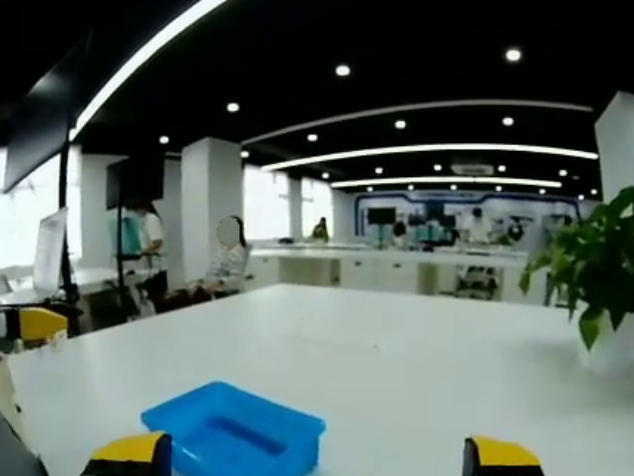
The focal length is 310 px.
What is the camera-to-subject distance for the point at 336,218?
5651 mm

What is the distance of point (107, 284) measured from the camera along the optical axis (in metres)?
1.855

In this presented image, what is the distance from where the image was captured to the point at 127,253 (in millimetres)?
1737

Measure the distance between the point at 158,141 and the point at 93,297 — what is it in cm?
281.4

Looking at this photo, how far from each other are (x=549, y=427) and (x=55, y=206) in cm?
463.5

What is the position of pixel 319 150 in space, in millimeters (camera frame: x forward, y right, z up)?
(5320, 52, 1547)

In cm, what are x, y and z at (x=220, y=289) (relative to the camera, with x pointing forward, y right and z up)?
(226.5, -72.9, -37.4)

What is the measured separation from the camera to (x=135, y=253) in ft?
5.732

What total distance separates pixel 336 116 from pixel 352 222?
2271 millimetres

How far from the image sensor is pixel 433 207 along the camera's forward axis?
17.517 ft

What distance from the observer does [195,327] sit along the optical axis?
0.755 meters

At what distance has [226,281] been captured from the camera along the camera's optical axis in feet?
7.804

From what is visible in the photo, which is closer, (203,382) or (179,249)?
(203,382)

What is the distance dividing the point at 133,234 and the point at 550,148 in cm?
518.8

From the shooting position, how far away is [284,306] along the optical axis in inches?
38.70

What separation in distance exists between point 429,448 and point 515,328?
0.555 m

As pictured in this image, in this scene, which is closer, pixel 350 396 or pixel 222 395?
pixel 222 395

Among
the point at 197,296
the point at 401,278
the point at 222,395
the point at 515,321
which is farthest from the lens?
the point at 401,278

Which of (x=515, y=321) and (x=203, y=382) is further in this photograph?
(x=515, y=321)

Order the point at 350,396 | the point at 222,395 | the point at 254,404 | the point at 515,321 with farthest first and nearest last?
the point at 515,321
the point at 350,396
the point at 222,395
the point at 254,404

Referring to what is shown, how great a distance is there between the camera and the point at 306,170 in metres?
5.588

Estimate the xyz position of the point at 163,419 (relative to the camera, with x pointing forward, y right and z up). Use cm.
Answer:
(27.3, -17.4, -19.4)

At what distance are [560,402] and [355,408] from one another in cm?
32.1
